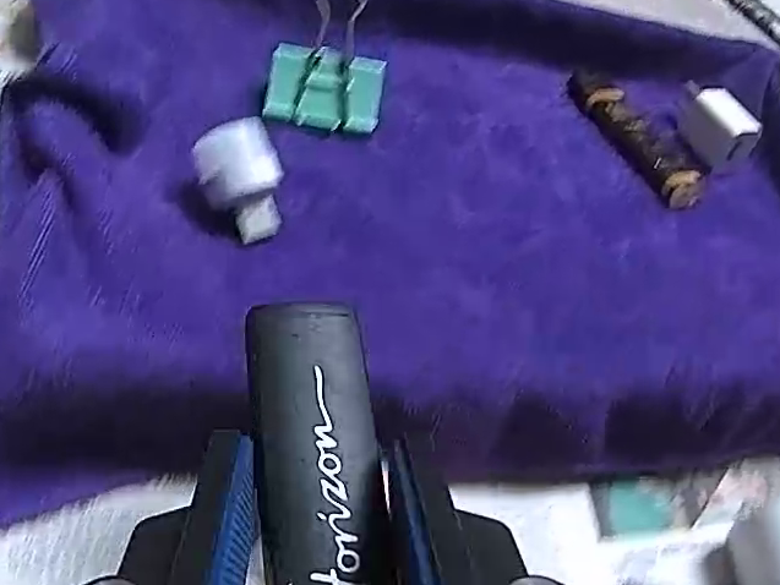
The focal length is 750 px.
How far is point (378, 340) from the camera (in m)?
0.216
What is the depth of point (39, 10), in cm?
26.9
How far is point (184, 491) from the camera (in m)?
0.180
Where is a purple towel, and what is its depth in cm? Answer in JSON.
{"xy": [551, 322], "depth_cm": 23.4}
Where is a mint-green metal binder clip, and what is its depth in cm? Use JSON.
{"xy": [320, 89], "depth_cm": 27.3}
